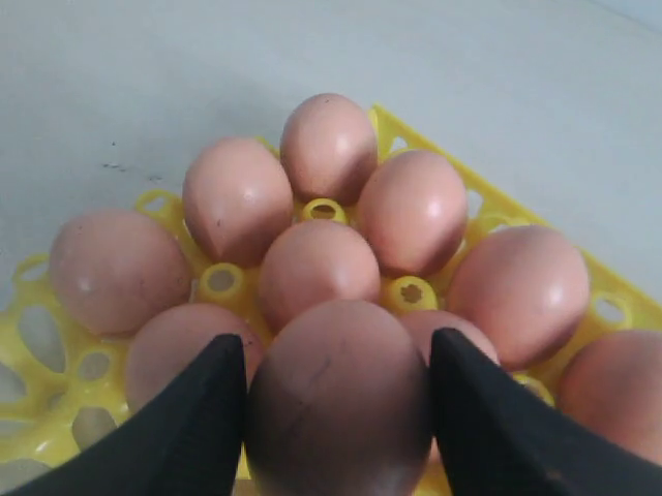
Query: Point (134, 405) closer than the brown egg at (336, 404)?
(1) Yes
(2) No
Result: 2
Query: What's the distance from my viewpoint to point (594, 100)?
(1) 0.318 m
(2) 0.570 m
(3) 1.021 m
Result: 1
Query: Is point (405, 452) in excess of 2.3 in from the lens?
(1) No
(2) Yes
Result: 2
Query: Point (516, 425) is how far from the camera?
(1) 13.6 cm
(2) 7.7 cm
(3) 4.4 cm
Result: 2
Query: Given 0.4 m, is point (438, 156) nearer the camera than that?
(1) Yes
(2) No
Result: 1
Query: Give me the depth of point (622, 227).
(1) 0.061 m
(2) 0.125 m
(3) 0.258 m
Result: 3
